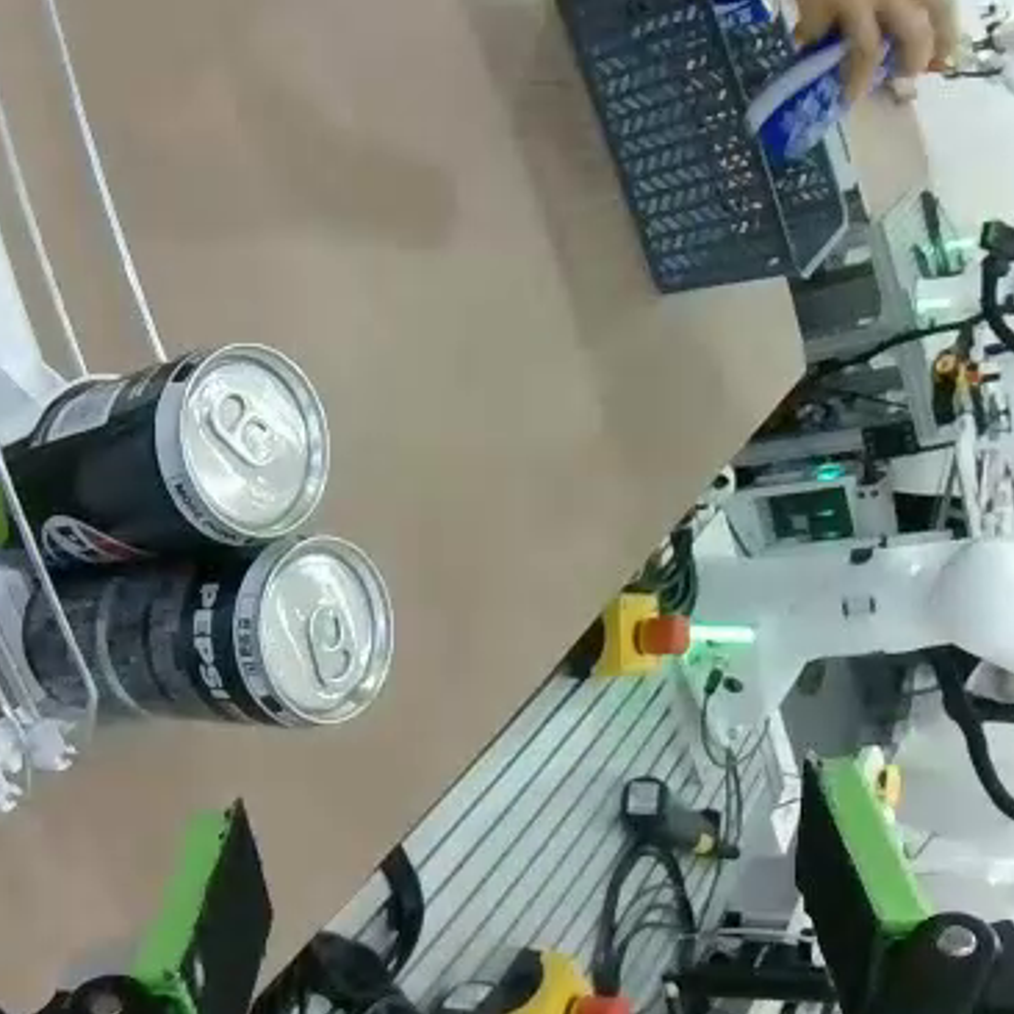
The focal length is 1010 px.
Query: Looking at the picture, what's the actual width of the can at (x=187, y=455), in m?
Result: Roughly 0.051m.
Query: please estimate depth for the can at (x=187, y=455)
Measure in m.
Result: That's 0.254m.
